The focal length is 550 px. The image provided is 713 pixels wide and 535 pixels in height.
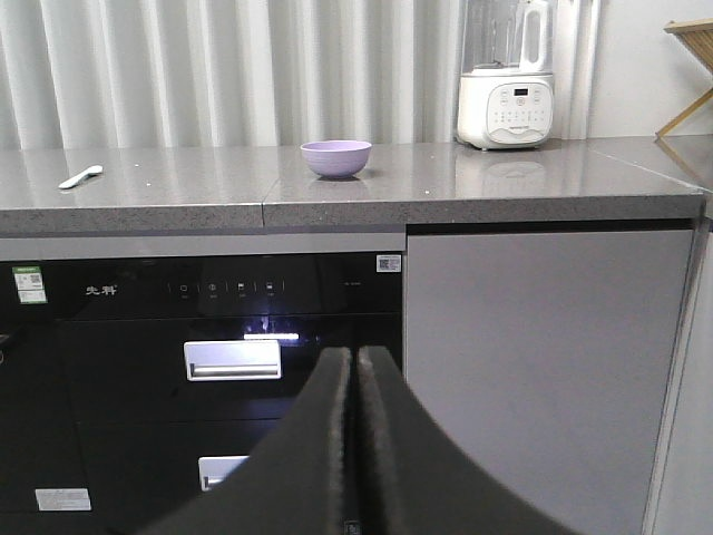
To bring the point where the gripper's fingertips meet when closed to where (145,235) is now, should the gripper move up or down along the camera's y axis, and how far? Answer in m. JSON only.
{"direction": "up", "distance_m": 0.053}

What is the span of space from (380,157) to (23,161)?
820mm

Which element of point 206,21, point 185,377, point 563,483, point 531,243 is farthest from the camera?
point 206,21

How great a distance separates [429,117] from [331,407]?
1.435 metres

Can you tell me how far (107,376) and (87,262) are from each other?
210 millimetres

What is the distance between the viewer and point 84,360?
3.128 feet

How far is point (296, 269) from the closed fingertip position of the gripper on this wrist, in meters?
0.786

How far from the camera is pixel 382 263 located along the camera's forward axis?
897mm

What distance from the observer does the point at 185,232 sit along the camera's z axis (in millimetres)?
875

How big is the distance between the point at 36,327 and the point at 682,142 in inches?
54.95

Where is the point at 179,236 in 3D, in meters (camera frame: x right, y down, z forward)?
(-0.278, -0.021, 0.878)

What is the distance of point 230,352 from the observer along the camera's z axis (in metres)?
0.951

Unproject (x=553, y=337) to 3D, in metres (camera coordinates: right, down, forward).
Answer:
(0.332, 0.147, 0.934)

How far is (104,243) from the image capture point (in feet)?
2.894

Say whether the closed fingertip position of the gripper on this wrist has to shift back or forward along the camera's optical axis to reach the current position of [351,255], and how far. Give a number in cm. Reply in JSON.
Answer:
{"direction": "forward", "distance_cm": 77.2}

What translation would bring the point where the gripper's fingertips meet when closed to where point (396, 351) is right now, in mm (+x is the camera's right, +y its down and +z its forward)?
(69, 145, 831)

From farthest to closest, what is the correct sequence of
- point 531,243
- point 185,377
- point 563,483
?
1. point 563,483
2. point 185,377
3. point 531,243

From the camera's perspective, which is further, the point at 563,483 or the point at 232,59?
the point at 232,59

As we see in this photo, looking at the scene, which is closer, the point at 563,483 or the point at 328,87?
the point at 563,483

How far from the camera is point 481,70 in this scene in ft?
4.046

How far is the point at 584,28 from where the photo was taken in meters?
1.339

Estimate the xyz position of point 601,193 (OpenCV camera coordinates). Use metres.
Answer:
(0.377, -0.087, 0.854)

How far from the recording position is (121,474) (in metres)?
1.032

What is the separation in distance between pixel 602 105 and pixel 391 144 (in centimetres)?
53.6

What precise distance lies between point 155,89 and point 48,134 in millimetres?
321

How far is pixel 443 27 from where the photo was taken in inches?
54.14

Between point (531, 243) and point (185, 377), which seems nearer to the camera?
point (531, 243)
